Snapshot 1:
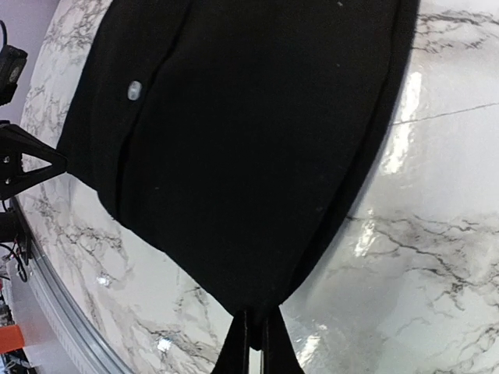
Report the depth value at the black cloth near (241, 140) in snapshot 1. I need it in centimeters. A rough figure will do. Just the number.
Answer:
13
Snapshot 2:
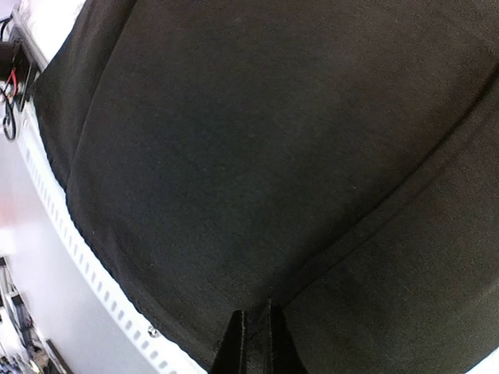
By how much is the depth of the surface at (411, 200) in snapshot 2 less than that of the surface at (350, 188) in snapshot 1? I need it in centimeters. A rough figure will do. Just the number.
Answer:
3
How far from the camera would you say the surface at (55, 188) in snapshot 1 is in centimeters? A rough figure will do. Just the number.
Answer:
29
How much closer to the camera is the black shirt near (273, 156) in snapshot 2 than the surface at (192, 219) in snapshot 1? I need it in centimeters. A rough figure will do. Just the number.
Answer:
4
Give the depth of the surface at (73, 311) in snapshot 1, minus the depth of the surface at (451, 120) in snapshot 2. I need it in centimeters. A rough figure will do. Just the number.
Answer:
19
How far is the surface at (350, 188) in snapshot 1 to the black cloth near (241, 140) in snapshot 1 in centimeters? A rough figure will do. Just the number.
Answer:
6
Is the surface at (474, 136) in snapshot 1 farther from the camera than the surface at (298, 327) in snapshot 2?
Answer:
no
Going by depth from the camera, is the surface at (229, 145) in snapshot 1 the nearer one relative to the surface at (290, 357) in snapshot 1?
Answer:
no
